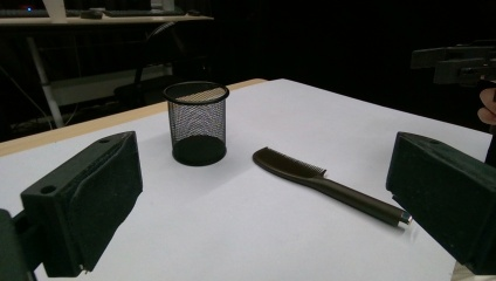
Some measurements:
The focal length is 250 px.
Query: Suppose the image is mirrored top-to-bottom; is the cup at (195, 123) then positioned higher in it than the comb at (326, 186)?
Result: No.
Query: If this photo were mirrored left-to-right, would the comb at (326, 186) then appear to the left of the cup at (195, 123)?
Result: Yes.
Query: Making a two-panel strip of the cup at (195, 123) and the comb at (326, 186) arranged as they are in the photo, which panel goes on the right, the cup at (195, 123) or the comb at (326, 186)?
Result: The comb.
